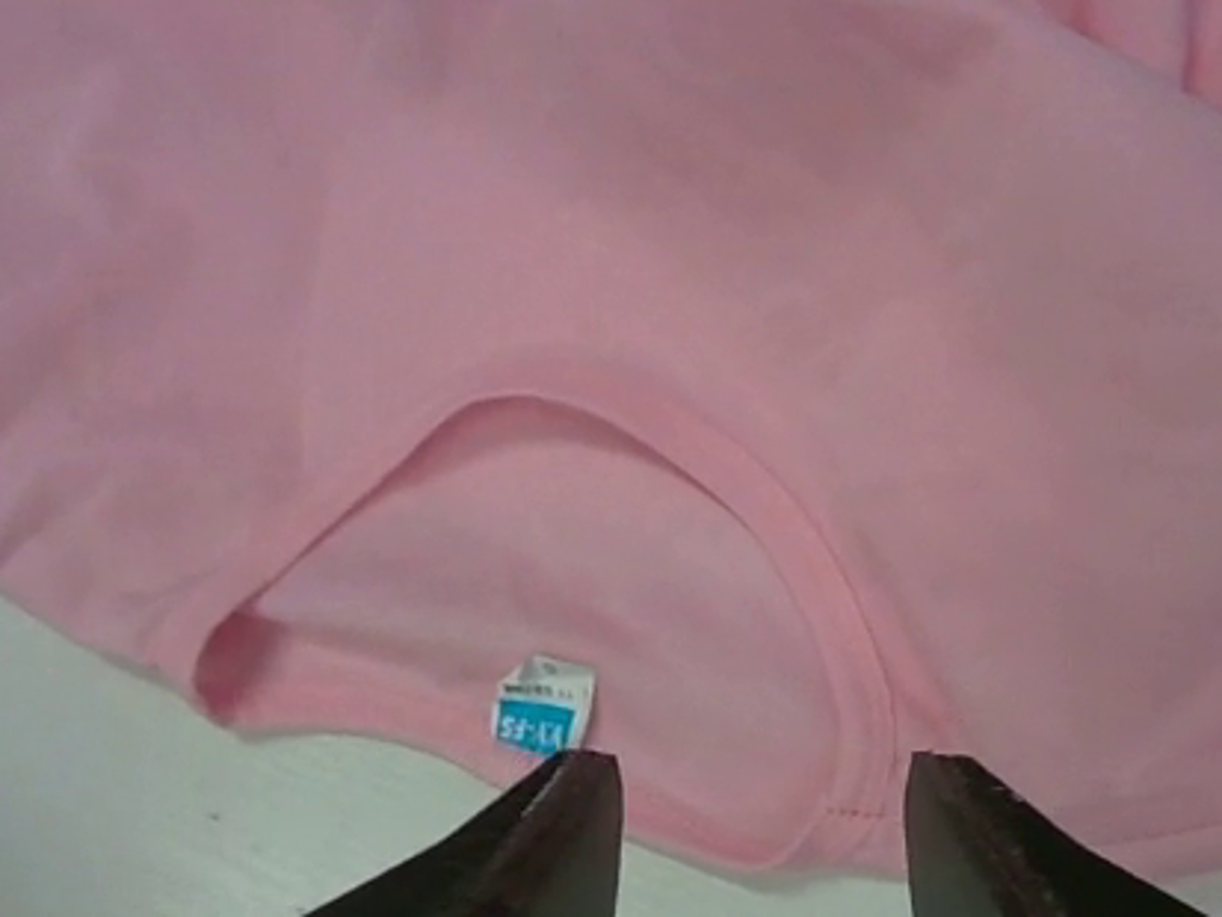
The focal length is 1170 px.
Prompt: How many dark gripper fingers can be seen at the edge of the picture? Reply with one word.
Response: Two

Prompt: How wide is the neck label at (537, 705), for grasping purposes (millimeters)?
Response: 25

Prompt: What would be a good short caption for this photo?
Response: Gripper above a pink shirt collar

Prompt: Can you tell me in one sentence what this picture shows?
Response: A pink garment with a round neckline and a small white and blue tag lies on a pale surface, with two dark gripper fingers at the bottom edge.

